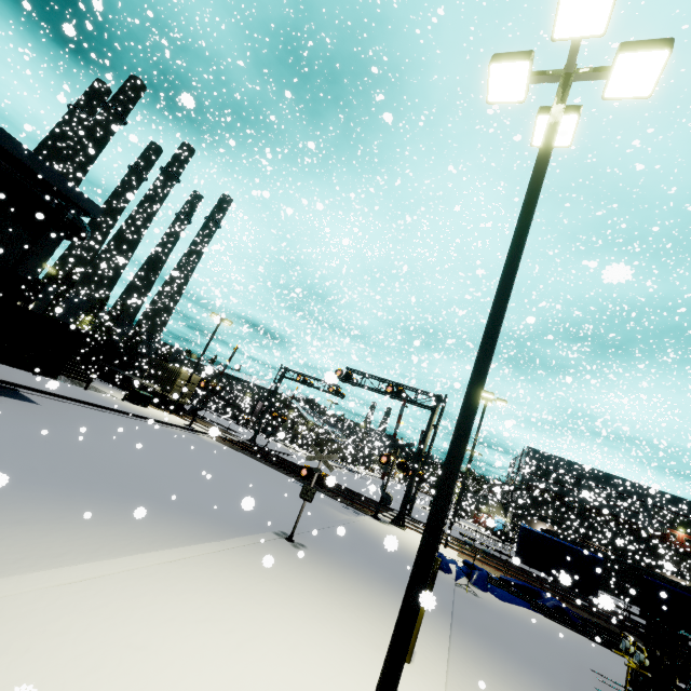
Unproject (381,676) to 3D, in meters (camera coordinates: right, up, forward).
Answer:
(0.34, -3.13, 3.27)

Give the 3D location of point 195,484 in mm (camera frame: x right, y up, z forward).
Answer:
(-5742, -5327, 13266)

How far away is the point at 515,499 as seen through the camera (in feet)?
183

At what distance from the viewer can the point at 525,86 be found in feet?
19.3

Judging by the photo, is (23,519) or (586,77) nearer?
(586,77)

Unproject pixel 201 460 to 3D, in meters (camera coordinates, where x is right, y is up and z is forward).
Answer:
(-7.56, -6.03, 18.11)

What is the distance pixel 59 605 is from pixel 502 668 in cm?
928

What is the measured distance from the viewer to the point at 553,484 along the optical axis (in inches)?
2157

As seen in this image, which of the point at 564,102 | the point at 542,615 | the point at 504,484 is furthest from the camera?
the point at 504,484

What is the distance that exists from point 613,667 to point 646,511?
5309cm

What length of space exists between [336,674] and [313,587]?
2.75 m

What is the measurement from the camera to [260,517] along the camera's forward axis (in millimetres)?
12453

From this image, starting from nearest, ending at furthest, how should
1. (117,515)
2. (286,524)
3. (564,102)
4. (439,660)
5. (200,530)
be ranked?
(564,102)
(439,660)
(117,515)
(200,530)
(286,524)

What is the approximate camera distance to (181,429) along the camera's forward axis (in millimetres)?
26203

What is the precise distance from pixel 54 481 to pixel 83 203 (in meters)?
18.6

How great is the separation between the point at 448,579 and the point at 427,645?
7429 millimetres

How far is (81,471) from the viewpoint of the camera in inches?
383

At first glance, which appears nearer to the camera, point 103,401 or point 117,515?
point 117,515

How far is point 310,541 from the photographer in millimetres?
11148

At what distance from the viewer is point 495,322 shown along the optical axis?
4270mm

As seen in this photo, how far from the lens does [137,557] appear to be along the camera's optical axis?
5.99 m

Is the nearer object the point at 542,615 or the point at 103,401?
the point at 542,615

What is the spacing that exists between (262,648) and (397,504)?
37256 millimetres
